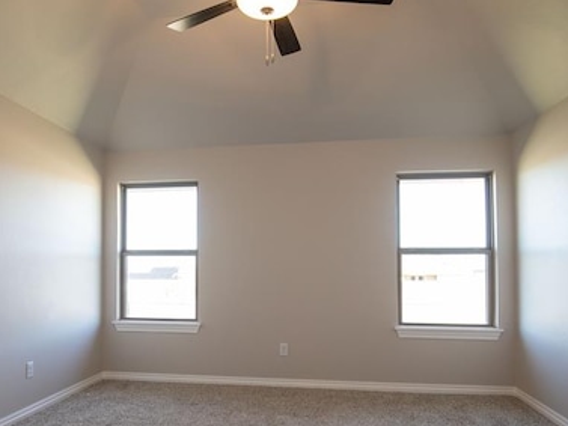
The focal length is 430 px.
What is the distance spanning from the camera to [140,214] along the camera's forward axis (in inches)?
176

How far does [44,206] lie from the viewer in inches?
133

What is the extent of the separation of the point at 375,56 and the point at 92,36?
220cm

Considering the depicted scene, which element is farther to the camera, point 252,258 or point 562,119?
point 252,258

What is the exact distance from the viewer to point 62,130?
12.1ft

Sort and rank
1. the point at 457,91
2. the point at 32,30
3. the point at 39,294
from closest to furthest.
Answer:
1. the point at 32,30
2. the point at 39,294
3. the point at 457,91

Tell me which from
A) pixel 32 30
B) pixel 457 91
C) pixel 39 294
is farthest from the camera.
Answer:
pixel 457 91

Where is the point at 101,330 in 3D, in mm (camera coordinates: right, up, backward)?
(-1910, -1230, -4179)

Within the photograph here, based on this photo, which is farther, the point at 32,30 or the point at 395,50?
the point at 395,50

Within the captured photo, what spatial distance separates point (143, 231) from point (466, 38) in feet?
11.0

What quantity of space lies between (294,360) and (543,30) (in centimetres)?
322

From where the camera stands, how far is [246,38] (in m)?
3.39

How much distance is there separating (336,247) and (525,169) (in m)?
1.72

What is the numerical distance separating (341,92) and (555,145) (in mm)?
1679

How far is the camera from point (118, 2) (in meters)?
3.00

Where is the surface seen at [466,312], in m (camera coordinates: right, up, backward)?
(1.70, -0.96, -4.19)

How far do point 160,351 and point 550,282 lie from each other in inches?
137

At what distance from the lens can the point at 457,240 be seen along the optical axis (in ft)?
14.0

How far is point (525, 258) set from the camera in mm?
3909

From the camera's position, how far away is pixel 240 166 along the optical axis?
4.34 m

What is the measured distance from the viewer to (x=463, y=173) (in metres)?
4.30

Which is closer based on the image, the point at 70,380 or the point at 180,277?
the point at 70,380

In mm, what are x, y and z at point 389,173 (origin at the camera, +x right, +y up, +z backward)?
(983, 359, -4261)
